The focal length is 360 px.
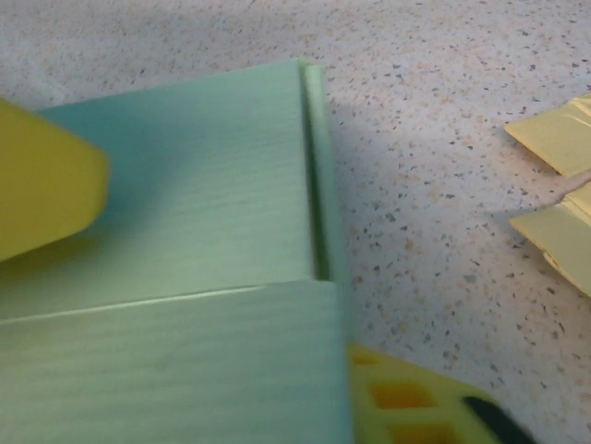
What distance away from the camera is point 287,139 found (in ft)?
0.310

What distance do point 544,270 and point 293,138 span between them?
11.0 cm

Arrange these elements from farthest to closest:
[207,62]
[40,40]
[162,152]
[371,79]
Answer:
[40,40], [207,62], [371,79], [162,152]

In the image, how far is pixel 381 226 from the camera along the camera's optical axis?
0.156 metres

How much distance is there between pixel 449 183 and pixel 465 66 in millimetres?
86

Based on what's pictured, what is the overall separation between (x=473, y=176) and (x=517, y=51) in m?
0.097

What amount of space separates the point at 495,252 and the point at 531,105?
0.293ft

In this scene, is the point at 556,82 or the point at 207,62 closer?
the point at 556,82

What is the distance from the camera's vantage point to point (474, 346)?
0.411 feet

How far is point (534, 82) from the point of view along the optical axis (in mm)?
188

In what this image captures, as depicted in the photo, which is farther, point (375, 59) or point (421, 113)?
point (375, 59)

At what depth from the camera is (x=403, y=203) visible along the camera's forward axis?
0.528ft

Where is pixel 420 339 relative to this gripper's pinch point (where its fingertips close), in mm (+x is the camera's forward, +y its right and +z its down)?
(36, 43, 6)

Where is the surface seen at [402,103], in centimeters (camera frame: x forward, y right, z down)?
(19.4, 5.7, -6.6)

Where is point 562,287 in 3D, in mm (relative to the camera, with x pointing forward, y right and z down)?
(131, 98, 23)

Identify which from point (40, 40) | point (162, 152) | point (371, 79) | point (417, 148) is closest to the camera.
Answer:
point (162, 152)

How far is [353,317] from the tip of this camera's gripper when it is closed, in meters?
0.048

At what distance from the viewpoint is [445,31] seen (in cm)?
22.2

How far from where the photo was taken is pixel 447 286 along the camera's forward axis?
0.452 feet

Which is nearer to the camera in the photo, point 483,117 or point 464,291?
point 464,291

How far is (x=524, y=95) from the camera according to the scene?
0.604ft

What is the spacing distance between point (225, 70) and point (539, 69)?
18.3cm

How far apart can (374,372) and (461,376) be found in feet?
0.215

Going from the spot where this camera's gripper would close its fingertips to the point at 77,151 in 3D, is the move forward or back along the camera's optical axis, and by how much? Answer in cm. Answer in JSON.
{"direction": "back", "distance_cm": 3.4}

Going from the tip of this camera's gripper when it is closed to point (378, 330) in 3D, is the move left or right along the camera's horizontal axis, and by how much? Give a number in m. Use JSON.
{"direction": "right", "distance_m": 0.029}

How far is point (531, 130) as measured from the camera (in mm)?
159

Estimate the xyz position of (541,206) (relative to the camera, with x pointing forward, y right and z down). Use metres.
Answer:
(0.150, 0.102, -0.008)
